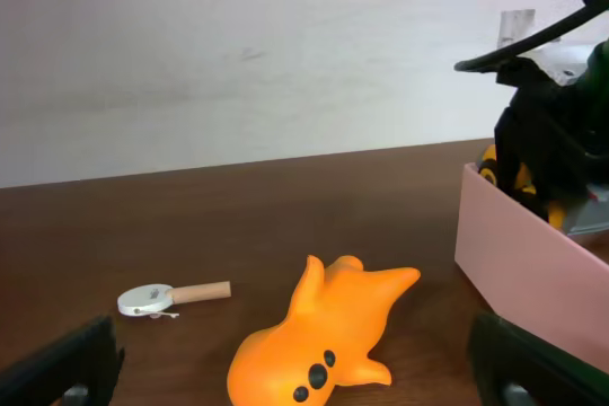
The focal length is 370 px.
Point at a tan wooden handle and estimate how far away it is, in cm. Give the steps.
Location: (212, 291)
Edge pixels: (172, 296), (230, 289)
Size in pixels = sqrt((230 - 172)^2 + (296 - 289)^2) = 58 px
True size: about 5.3 cm
Distance from the camera = focal length * true size / size in pixels = 370 * 5.3 / 58 = 33.8 cm
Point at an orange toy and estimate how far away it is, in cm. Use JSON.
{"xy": [300, 356], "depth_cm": 21.4}
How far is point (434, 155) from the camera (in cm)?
58.0
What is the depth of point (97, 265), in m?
0.41
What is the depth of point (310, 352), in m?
0.22
